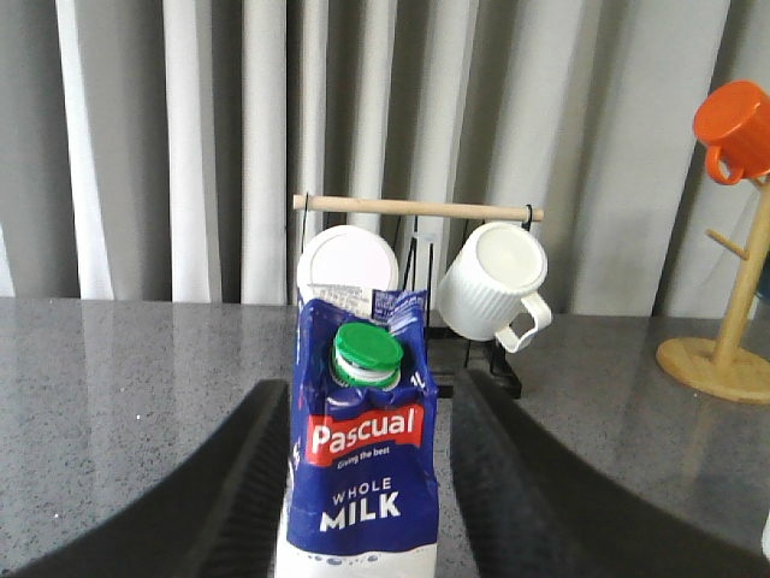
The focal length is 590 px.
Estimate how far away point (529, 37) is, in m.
0.67
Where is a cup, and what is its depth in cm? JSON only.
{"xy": [493, 279], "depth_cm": 50.7}
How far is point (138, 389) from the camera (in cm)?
53.9
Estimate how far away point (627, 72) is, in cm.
70.8
